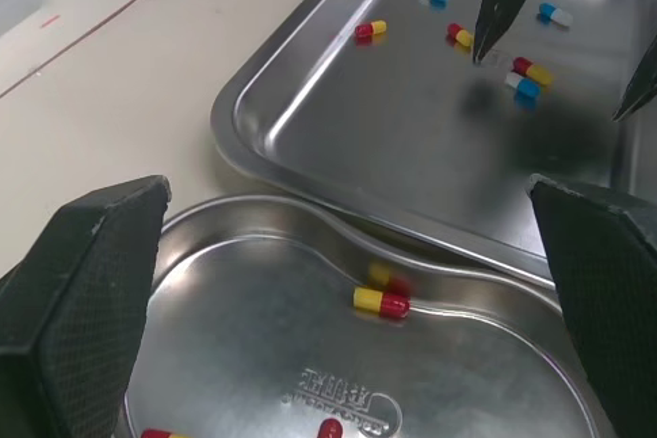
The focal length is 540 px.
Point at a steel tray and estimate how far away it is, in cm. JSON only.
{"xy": [408, 137], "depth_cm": 26.4}
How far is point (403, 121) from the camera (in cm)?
27.1
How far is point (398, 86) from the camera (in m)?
0.29
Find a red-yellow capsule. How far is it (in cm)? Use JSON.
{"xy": [388, 305], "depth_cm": 19.6}
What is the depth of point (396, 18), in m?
0.34
